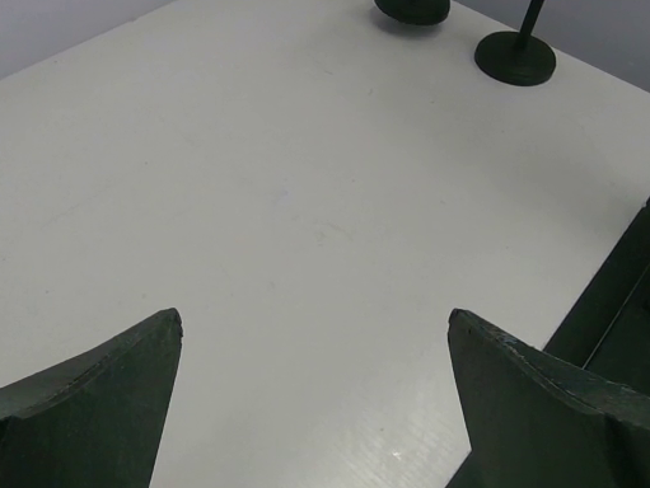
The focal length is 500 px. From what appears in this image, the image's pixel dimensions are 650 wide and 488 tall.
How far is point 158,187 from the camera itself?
541 millimetres

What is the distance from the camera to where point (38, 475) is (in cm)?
7.4

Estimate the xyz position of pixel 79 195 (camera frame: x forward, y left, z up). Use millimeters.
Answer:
(528, 262, 52)

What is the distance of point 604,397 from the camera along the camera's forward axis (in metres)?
0.081

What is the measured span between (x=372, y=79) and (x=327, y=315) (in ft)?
1.191

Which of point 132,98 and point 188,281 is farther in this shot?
point 132,98

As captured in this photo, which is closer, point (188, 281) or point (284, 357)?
point (284, 357)

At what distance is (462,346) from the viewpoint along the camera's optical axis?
13.6 cm

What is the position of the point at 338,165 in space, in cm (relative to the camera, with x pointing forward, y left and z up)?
(57.5, -1.6, 8.9)

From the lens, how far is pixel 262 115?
62.1 centimetres

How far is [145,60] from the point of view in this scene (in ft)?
2.214

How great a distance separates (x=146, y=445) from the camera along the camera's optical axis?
11.8cm

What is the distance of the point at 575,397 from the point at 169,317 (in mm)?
103

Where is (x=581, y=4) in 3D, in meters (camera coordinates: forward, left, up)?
(0.726, -0.368, 0.343)

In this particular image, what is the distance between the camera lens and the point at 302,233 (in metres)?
0.515

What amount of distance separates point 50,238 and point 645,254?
614mm

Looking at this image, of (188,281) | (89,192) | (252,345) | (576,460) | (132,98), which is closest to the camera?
(576,460)

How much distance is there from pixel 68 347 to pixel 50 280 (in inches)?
3.03

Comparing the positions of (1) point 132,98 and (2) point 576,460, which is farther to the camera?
(1) point 132,98

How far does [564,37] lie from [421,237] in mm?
471

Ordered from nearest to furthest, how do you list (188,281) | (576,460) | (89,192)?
(576,460) < (188,281) < (89,192)

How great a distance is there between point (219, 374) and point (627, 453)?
38.9cm

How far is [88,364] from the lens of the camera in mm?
98
